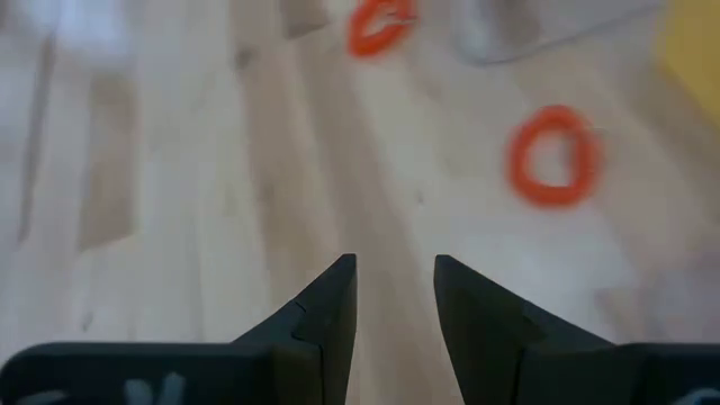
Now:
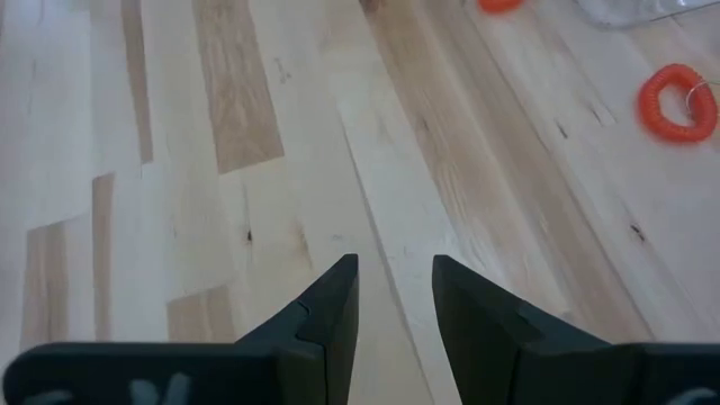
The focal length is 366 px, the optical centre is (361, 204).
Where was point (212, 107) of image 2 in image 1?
[84, 183]
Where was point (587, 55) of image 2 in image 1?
[459, 99]
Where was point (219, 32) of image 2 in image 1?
[106, 103]
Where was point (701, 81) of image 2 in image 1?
[581, 125]
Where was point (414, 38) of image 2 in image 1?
[278, 95]
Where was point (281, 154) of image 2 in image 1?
[133, 232]
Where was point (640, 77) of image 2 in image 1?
[517, 121]
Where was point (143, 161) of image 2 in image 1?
[21, 238]
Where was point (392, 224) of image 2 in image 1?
[218, 310]
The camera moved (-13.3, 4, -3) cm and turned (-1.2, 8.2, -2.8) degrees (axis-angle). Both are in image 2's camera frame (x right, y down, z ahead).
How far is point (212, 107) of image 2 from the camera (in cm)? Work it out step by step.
Match in image 1: (84, 183)
Lens distortion: small
With the camera's turn undone = (84, 183) rotated by (1.2, -8.2, 2.8) degrees = (-8, 155)
Parallax in x = -8 - 212 = -220 px
Pixels from centre = -8 - 361 = -369 px
Depth = (focal length × move right - pixels from centre × move ahead) / parallax = (366 × (-13.3) - (-369) × (-3)) / (-220) = (-4867.8 - 1107) / (-220) = -5974.8 / (-220) = 27.2 cm
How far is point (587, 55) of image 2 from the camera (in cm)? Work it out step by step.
Match in image 1: (459, 99)
Lens distortion: small
With the camera's turn undone = (459, 99) rotated by (1.2, -8.2, 2.8) degrees = (410, 97)
Parallax in x = 410 - 587 = -177 px
Pixels from centre = 410 - 361 = 49 px
Depth = (focal length × move right - pixels from centre × move ahead) / parallax = (366 × (-13.3) - 49 × (-3)) / (-177) = (-4867.8 - (-147)) / (-177) = -4720.8 / (-177) = 26.7 cm
